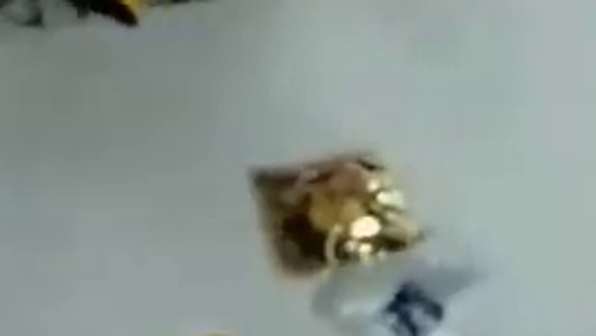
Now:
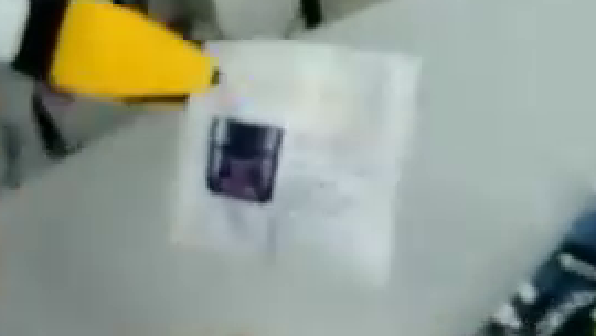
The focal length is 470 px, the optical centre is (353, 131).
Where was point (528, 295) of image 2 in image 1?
out of view
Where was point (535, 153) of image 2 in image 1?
[591, 283]
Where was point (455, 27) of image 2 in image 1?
[552, 54]
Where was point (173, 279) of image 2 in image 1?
[68, 260]
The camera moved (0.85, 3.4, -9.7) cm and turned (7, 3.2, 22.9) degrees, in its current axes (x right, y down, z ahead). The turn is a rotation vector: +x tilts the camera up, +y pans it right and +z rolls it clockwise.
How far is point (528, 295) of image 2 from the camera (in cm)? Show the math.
Match in image 1: out of view, so can't triangulate
Depth ≈ 20.7 cm
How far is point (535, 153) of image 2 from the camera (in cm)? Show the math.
Match in image 1: (591, 283)
Lens distortion: too large to triangulate
Depth ≈ 29.6 cm
